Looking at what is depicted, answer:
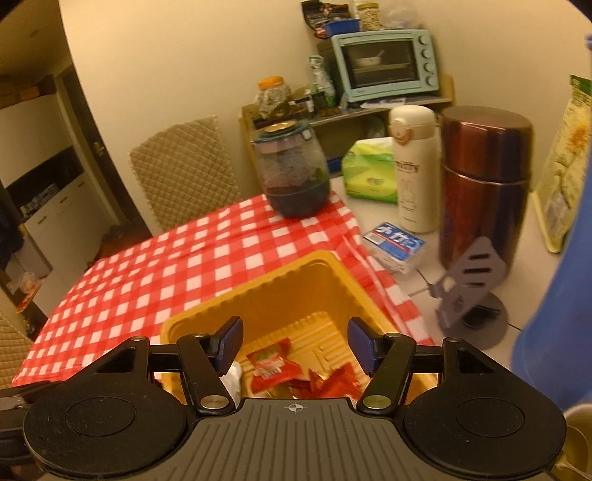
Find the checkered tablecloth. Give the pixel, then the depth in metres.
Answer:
(178, 266), 0.484 metres

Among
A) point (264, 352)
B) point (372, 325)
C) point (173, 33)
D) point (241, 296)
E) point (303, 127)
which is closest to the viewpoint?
point (372, 325)

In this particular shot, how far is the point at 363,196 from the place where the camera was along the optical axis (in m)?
0.499

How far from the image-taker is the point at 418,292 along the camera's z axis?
0.310 metres

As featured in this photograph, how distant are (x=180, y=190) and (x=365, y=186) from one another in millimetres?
903

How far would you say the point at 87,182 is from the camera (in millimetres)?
2367

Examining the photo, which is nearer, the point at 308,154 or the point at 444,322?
the point at 444,322

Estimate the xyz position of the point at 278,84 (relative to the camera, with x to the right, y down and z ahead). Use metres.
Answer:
(-0.071, -0.722, 1.003)

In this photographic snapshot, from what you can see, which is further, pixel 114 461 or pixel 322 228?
pixel 322 228

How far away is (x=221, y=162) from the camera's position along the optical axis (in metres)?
1.096

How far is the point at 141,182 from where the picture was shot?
104.8 centimetres

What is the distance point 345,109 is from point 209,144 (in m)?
0.570

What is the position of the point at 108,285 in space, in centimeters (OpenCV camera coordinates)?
(-41.2, 6.6, 50.9)

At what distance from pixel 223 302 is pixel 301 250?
17.3cm

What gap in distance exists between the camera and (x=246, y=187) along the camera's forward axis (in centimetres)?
136.0

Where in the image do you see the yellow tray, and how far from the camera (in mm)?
[281, 292], 308 mm

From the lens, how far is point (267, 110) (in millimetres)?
1017

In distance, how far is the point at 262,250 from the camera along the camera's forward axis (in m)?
0.457

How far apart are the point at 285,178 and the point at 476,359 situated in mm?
420
